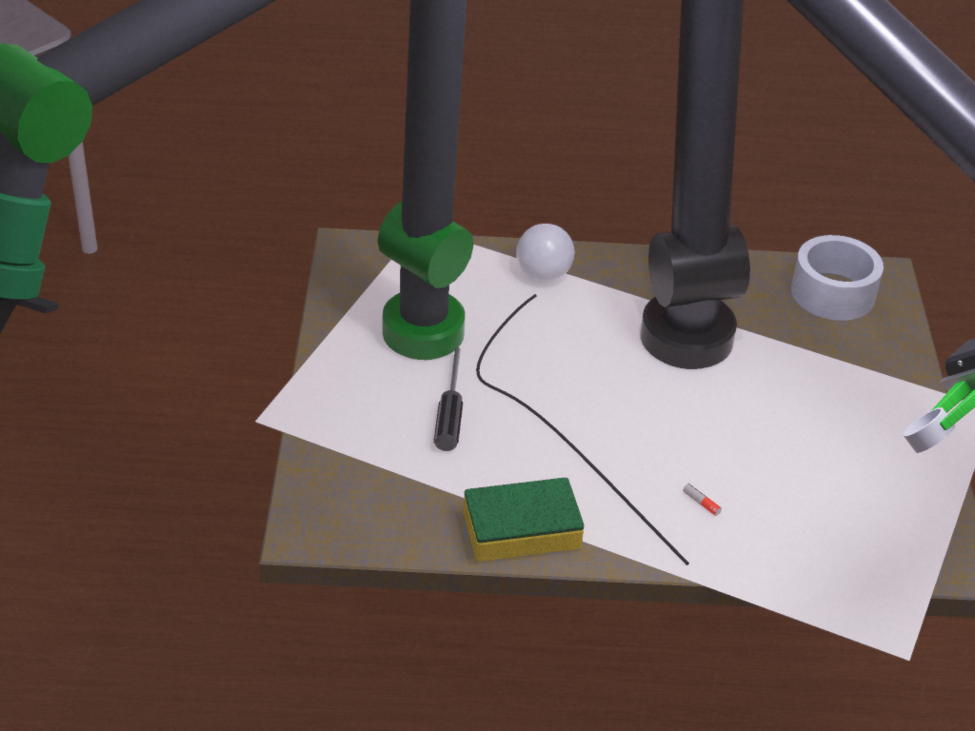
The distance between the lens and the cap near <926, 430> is 1.3m.
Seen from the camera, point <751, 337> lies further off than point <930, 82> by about 0.4m.
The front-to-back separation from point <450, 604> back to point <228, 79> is 1.1m.
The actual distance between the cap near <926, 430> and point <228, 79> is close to 2.6m.
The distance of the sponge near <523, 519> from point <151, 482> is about 1.2m.
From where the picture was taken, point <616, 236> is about 3.2m away.
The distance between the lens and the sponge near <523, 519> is 1.6m.
